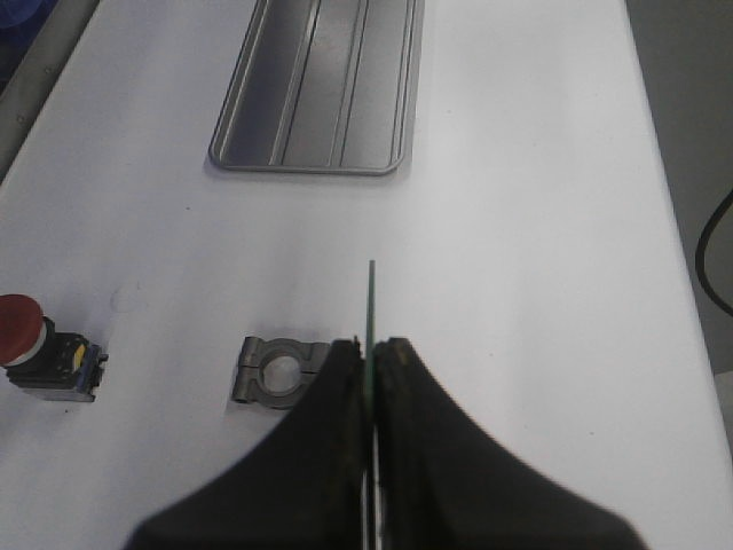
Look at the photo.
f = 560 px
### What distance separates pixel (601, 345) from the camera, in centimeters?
34.0

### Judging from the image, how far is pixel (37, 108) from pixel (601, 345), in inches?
17.8

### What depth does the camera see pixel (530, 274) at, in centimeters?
36.8

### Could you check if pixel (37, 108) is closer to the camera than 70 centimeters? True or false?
true

